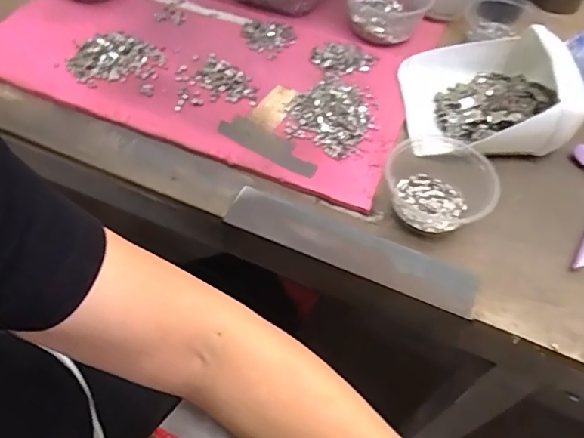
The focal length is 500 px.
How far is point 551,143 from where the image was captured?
524 millimetres

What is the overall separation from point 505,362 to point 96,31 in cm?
60.5

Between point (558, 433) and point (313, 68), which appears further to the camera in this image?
point (558, 433)

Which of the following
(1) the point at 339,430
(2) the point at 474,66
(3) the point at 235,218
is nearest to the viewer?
(1) the point at 339,430

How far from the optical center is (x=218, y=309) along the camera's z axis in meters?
0.33

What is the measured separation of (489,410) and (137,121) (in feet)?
1.70

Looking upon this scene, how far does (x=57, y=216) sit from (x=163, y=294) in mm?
79

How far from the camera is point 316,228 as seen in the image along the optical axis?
1.609 feet

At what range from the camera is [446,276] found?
0.47 meters

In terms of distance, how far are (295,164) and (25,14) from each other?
40.9 centimetres

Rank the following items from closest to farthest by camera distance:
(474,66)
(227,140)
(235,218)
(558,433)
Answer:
(235,218), (227,140), (474,66), (558,433)

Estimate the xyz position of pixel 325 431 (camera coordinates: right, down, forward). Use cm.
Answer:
(2.0, 12.6, 29.5)

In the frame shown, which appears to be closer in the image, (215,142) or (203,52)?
(215,142)

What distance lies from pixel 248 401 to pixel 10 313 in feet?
0.48

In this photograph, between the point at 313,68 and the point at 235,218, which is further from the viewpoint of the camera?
the point at 313,68

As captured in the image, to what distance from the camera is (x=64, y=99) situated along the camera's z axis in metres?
0.57

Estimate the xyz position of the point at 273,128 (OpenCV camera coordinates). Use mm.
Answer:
(-20, -101, 552)

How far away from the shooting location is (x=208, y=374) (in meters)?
0.33

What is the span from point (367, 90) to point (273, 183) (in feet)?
0.58

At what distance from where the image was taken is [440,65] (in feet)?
2.02

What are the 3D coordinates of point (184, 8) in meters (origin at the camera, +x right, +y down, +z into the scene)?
(-0.145, -0.285, 0.673)

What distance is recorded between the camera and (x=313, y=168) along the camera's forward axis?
51.9cm

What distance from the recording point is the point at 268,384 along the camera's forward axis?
0.31 meters
